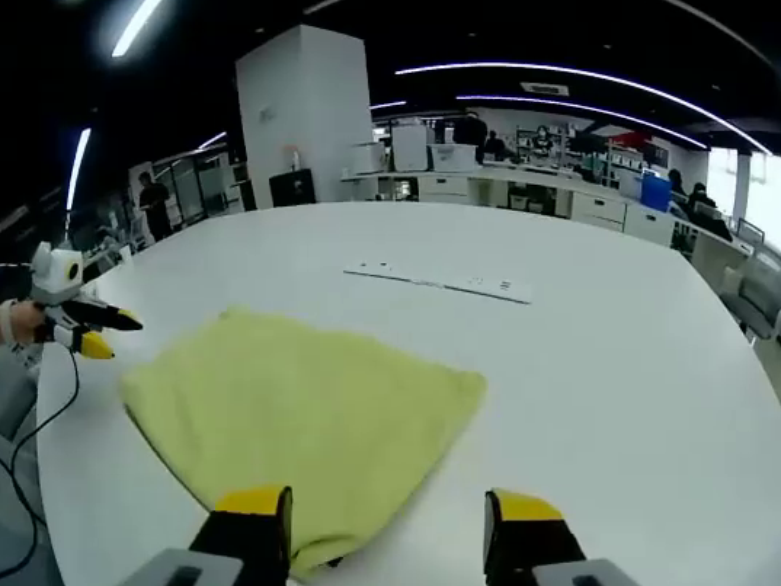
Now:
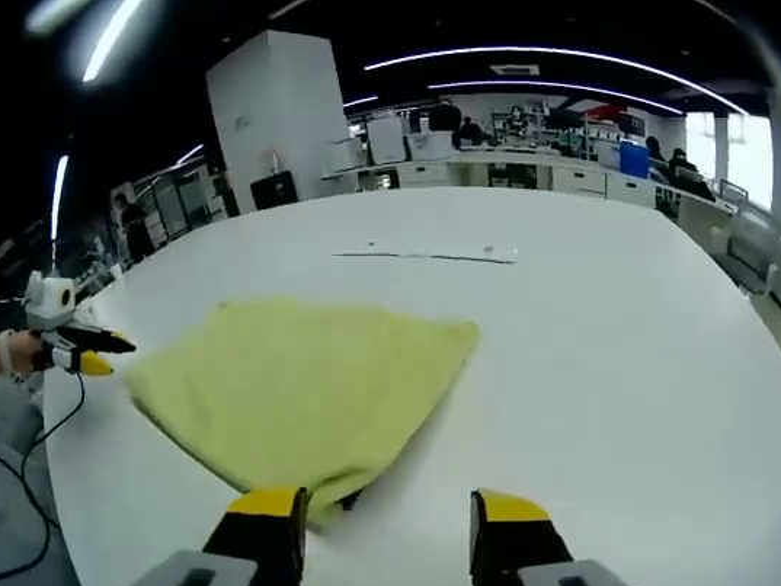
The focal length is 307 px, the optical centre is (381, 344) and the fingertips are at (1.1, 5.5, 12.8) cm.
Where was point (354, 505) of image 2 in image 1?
[342, 562]
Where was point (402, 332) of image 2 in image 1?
[406, 373]
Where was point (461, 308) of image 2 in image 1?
[470, 353]
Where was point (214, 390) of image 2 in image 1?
[206, 412]
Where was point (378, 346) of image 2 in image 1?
[379, 391]
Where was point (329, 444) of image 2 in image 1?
[320, 497]
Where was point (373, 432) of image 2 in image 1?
[365, 492]
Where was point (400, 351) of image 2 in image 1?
[401, 400]
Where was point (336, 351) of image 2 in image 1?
[335, 390]
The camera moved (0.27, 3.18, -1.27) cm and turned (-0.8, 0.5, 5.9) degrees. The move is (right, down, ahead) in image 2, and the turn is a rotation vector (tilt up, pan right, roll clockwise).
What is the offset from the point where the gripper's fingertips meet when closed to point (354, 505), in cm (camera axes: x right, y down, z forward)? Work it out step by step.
Same point in image 1: (342, 562)
Lens distortion: too large to triangulate
Depth by eye ~ 15.8 cm
Right of the camera ~ -1.6 cm
Down from the camera ~ 9.2 cm
Offset = (right, down, depth) - fingertips = (-1.6, 9.2, 15.8) - (1.1, 5.5, 12.8) = (-2.7, 3.7, 3.0) cm
Between the fingers? no
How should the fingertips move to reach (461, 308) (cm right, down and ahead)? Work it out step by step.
Same point in image 1: (470, 353)
Lens distortion: small
With the camera's turn undone = (470, 353) rotated by (0.8, -0.5, -5.9) degrees = (467, 340)
Disparity in y = 340 - 308 = 32 px
Pixels from centre = 340 - 344 = -4 px
Depth = (focal length * move down - pixels from centre * move ahead) / disparity = (307 * 3.18 - (-4) * (-1.27)) / 32 = (976.26 - 5.08) / 32 = 971.18 / 32 = 30.3 cm
Right of the camera ~ 8.1 cm
Down from the camera ~ -3.6 cm
Offset = (right, down, depth) - fingertips = (8.1, -3.6, 30.3) - (1.1, 5.5, 12.8) = (7.0, -9.1, 17.5) cm
Between the fingers? no
